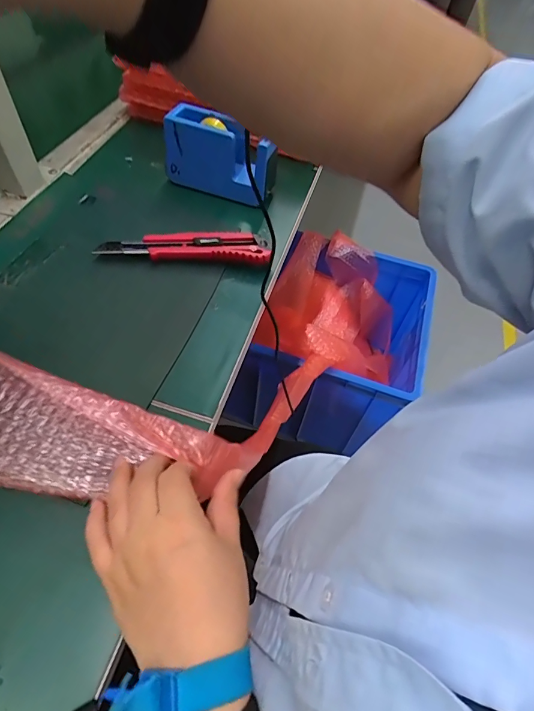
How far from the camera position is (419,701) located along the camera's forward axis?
0.143 meters

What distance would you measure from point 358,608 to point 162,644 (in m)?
0.112

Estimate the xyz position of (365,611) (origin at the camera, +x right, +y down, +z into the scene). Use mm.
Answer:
(43, 113, 182)

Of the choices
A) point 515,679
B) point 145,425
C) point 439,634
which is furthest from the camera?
point 145,425

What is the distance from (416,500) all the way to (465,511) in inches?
0.89

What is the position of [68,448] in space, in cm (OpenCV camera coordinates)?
(-14.7, 6.9, 30.5)

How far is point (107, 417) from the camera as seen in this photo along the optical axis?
0.306 m

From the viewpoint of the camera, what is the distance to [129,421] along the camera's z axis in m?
0.317

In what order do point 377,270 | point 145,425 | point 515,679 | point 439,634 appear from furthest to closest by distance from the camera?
point 377,270
point 145,425
point 439,634
point 515,679

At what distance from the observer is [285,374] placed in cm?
88.7

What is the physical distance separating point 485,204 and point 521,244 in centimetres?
2.7

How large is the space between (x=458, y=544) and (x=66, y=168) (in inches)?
22.58

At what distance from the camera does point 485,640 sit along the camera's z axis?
0.150 m

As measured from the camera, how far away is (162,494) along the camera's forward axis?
25.7 centimetres

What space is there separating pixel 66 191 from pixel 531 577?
1.839ft

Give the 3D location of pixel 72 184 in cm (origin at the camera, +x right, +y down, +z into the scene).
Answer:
(-24.1, -21.2, 51.0)

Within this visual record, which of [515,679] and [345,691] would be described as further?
[345,691]

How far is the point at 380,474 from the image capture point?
224 millimetres

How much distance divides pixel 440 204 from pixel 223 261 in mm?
246

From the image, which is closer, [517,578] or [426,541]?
[517,578]

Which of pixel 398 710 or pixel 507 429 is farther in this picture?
pixel 507 429

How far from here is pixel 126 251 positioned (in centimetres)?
42.6

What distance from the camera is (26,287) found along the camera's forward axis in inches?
15.76
